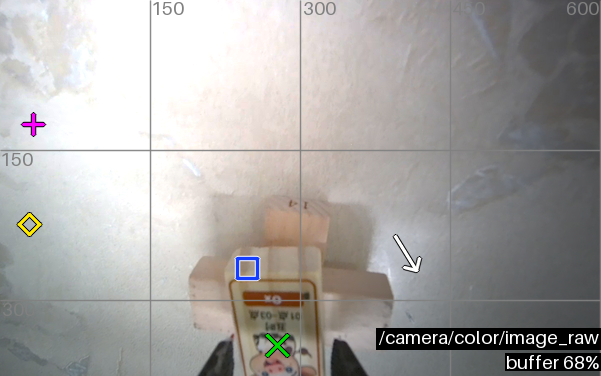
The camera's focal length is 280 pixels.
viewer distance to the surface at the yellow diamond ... 5.3 in.
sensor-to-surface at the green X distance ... 3.5 in.
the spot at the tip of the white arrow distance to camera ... 5.0 in.
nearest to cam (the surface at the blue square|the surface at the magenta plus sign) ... The surface at the blue square.
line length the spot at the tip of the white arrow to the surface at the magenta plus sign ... 7.1 in.
